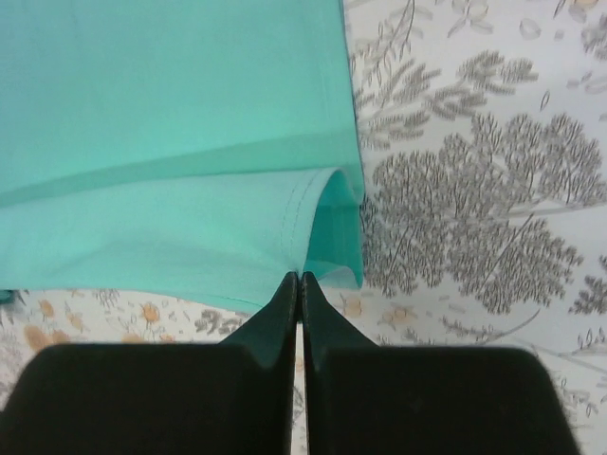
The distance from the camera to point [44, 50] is 27 centimetres.
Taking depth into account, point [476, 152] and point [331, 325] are 14 centimetres apart.
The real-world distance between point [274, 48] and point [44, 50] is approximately 18 centimetres.
